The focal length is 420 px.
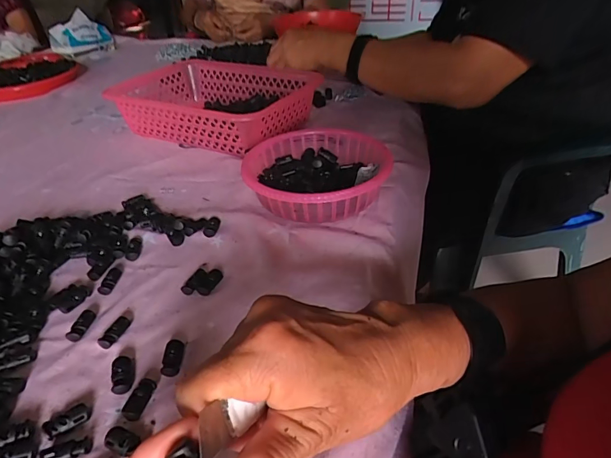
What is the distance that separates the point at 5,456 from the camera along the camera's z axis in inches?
10.23

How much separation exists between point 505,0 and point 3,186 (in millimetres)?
681

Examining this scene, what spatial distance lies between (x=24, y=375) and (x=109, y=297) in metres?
0.087

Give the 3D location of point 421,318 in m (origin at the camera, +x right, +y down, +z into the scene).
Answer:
(0.067, 0.051, 0.240)

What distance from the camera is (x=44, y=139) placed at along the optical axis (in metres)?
0.672

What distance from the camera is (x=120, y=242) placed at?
0.434m

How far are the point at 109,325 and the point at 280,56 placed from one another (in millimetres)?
523

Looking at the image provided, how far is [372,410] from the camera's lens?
0.196 m

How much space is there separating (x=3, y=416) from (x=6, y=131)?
598 millimetres

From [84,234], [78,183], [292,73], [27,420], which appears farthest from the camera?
[292,73]

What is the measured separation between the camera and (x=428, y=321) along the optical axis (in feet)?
0.785

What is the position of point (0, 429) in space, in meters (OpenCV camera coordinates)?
(-0.199, 0.131, 0.273)

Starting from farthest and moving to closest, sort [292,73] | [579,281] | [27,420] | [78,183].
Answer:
[292,73], [78,183], [579,281], [27,420]

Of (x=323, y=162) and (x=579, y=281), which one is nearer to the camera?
(x=579, y=281)

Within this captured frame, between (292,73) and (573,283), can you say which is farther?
(292,73)

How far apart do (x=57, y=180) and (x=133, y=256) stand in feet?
0.754

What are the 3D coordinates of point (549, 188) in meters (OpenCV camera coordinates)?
(0.377, -0.062, 0.646)

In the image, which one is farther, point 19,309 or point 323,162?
point 323,162

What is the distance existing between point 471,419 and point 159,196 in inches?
16.67

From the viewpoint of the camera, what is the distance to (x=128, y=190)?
1.772 feet

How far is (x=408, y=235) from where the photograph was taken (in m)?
0.490

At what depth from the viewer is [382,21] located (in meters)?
1.970

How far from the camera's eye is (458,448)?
0.233 meters
